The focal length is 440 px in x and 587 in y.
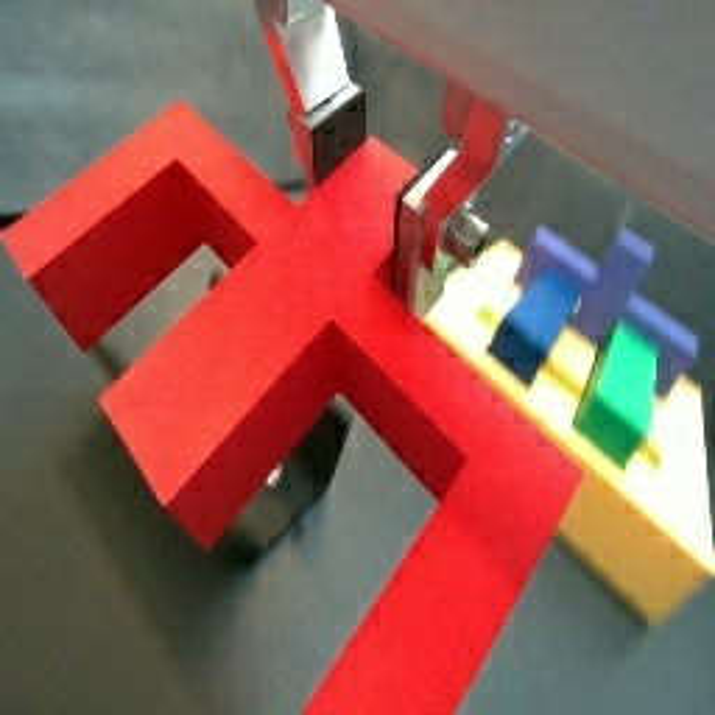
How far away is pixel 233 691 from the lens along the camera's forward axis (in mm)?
184

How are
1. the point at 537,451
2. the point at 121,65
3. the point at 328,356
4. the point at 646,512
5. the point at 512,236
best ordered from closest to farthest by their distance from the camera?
the point at 537,451 → the point at 328,356 → the point at 646,512 → the point at 121,65 → the point at 512,236

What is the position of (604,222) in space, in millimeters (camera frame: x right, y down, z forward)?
(308, -122, 522)

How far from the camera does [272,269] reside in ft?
0.40

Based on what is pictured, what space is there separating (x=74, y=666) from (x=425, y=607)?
0.525 feet

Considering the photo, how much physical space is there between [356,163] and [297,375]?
56mm

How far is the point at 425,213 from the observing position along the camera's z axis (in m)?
0.11

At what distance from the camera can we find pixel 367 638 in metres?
0.08

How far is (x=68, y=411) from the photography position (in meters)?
0.24

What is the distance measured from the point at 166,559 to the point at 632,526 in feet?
0.92

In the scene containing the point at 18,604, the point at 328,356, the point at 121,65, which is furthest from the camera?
the point at 121,65

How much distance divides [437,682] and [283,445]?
0.206ft

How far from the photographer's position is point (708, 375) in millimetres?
481

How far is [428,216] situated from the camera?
111 millimetres

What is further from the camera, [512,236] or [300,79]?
[512,236]

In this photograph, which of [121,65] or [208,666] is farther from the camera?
[121,65]

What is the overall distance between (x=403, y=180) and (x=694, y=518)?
287 mm

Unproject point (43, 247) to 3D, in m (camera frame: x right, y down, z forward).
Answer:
(-0.093, -0.025, 0.130)

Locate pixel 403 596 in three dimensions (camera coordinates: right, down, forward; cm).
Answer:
(1.1, 3.6, 8.6)

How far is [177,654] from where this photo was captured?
18.5cm

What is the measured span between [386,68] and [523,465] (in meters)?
0.64

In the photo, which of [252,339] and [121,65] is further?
[121,65]

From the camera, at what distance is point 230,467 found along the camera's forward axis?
0.11 m
